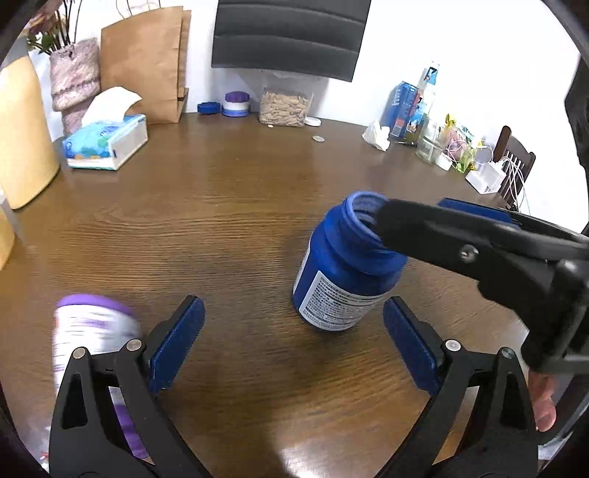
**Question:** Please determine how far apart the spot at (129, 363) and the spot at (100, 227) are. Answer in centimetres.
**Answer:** About 21.1 cm, straight-line.

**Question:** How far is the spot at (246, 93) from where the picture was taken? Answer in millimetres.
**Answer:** Its depth is about 420 mm.

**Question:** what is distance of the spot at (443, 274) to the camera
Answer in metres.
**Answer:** About 0.229 m.

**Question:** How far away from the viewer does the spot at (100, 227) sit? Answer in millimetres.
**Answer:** About 184 mm.

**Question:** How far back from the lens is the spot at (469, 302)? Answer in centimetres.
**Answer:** Roughly 20.5 cm from the viewpoint.

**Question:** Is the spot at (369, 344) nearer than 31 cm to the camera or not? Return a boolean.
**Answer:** True

